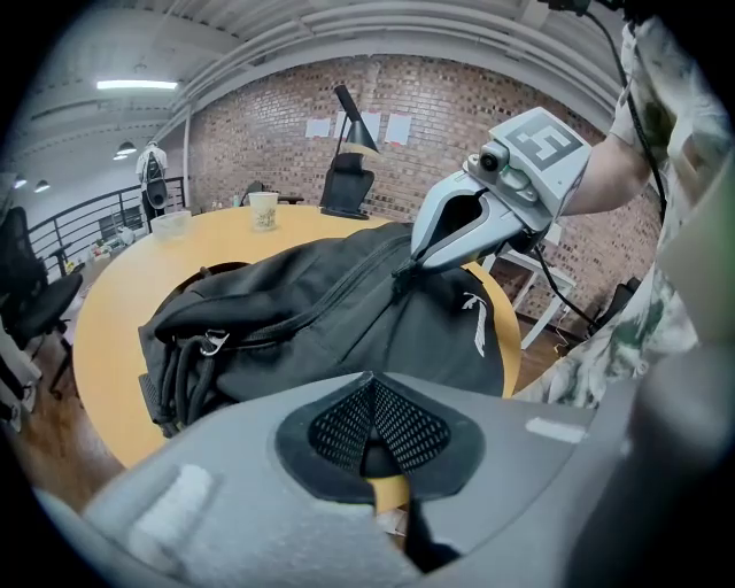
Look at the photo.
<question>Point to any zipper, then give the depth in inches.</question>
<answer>300,317, 4.8 inches</answer>
